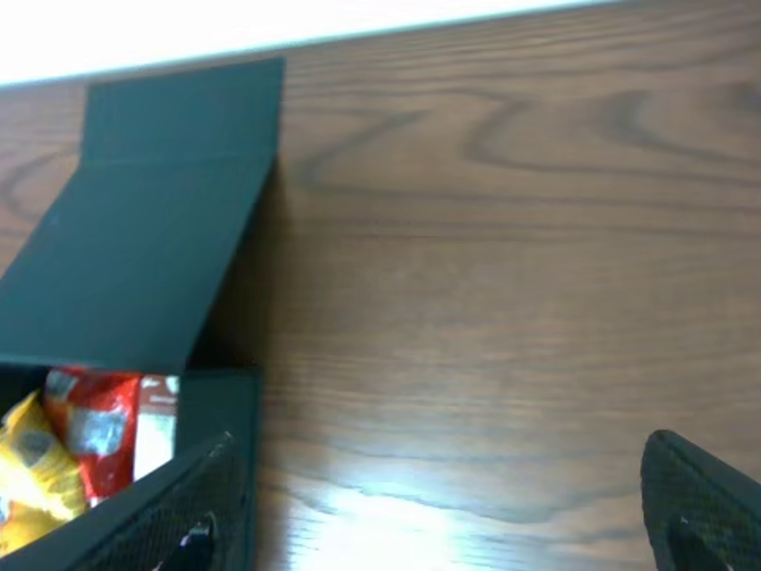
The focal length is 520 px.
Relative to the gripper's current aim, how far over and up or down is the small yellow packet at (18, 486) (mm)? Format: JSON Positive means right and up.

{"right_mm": -279, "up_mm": -194}

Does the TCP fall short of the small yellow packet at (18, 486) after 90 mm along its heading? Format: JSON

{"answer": true}

